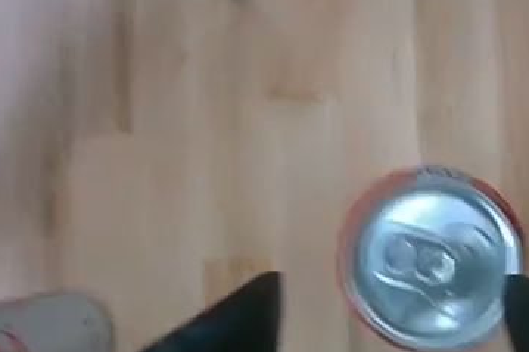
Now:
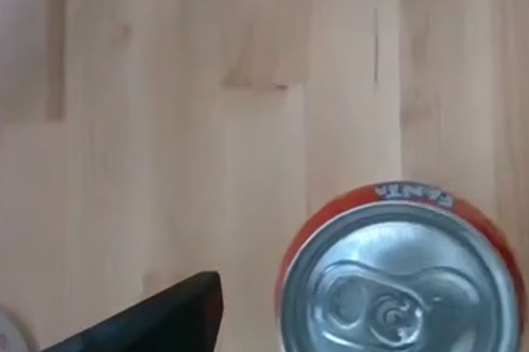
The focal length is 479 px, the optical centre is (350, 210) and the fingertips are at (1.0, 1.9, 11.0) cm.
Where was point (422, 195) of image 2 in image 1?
[446, 174]
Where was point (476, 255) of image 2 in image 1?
[490, 217]
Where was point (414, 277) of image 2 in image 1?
[445, 232]
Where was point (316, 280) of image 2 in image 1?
[374, 238]
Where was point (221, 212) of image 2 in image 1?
[270, 205]
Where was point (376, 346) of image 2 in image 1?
[420, 285]
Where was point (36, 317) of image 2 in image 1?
[113, 299]
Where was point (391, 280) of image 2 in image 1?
[428, 235]
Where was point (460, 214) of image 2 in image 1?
[476, 187]
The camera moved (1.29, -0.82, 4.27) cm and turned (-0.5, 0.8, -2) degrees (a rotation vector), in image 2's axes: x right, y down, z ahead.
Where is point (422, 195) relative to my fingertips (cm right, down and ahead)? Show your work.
Match in image 1: (446, 174)
Lens distortion: small
With the camera's turn undone = (446, 174) rotated by (0.5, -0.8, 2) degrees = (440, 173)
Disparity in y = 173 - 195 = -22 px
Pixels from centre = 173 - 210 = -37 px
Depth = (focal length · move down - pixels from centre · move ahead) / disparity = (479 · (-0.82) - (-37) · 4.27) / (-22) = (-392.78 - (-157.99)) / (-22) = -234.79 / (-22) = 10.7 cm
Right of the camera = (x - centre x) · depth / focal length = (422 - 350) · 10.7 / 479 = 1.6 cm
Down from the camera = (y - centre y) · depth / focal length = (195 - 210) · 10.7 / 479 = -0.3 cm
From the fingertips = (right, down, depth) - fingertips = (1.6, -0.3, 10.7) - (1.0, 1.9, 11.0) = (0.6, -2.2, -0.3) cm
If I closed now, would that point be between the fingertips? no
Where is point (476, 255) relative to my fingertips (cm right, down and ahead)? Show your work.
Match in image 1: (490, 217)
Lens distortion: small
With the camera's turn undone = (490, 217) rotated by (0.5, -0.8, 2) degrees = (482, 218)
Disparity in y = 218 - 255 = -37 px
Pixels from centre = 218 - 210 = 8 px
Depth = (focal length · move down - pixels from centre · move ahead) / disparity = (479 · (-0.82) - 8 · 4.27) / (-37) = (-392.78 - 34.16) / (-37) = -426.94 / (-37) = 11.5 cm
Right of the camera = (x - centre x) · depth / focal length = (476 - 350) · 11.5 / 479 = 3.0 cm
Down from the camera = (y - centre y) · depth / focal length = (255 - 210) · 11.5 / 479 = 1.1 cm
From the fingertips = (right, down, depth) - fingertips = (3.0, 1.1, 11.5) - (1.0, 1.9, 11.0) = (2.0, -0.8, 0.5) cm
If I closed now, would that point be between the fingertips? maybe
